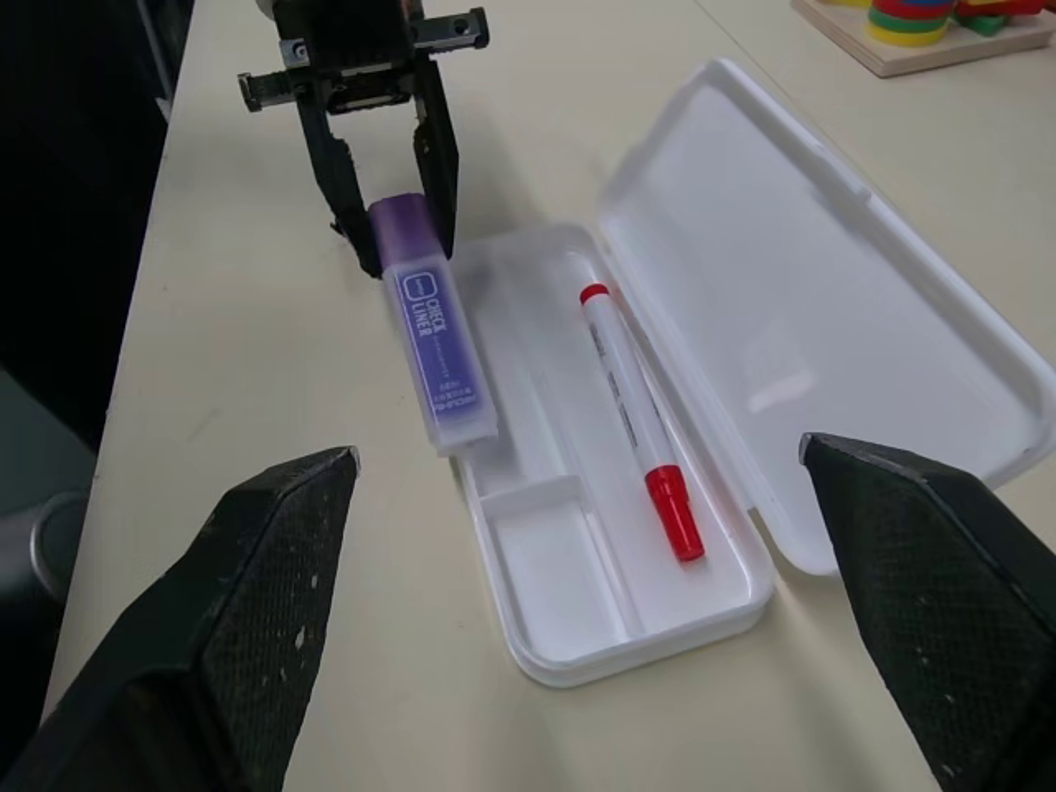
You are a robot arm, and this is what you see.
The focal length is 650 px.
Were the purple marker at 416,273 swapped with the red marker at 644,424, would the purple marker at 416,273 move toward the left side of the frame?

no

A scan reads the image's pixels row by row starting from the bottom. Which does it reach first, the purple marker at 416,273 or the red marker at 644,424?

the red marker

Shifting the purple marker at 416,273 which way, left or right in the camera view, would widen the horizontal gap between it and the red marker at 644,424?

left

